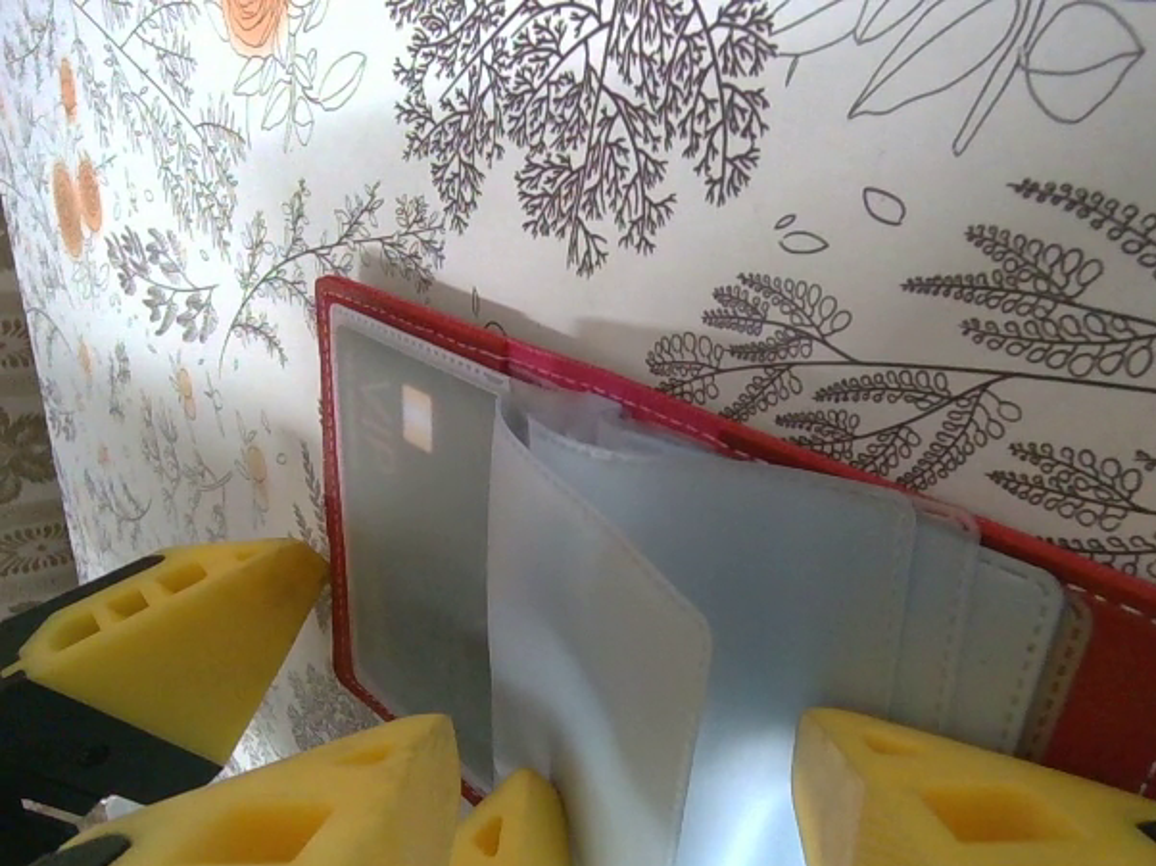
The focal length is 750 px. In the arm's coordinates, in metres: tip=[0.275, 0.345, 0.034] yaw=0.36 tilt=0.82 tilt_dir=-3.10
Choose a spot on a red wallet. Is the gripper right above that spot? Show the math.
Red wallet: pixel (1133, 699)
Going straight down, the gripper lands at: (668, 722)
Gap right in the image ≈ 0.047 m
Gap up in the image ≈ 0.015 m
Image right, in the arm's axes = (cos(yaw), sin(yaw)) = (cos(0.36), sin(0.36)) = (0.936, 0.352)
Image up, in the arm's axes = (-sin(yaw), cos(yaw)) = (-0.352, 0.936)
Move = gap right × image right + gap up × image up = 0.047 × (0.936, 0.352) + 0.015 × (-0.352, 0.936) = (0.039, 0.031) m
Goal = tip + move = (0.275, 0.345) + (0.039, 0.031) = (0.314, 0.376) m
Distance to move = √(0.039² + 0.031²) = 0.050 m
Lined up (within 0.02 m)? 0.050 ≥ 0.02, so no
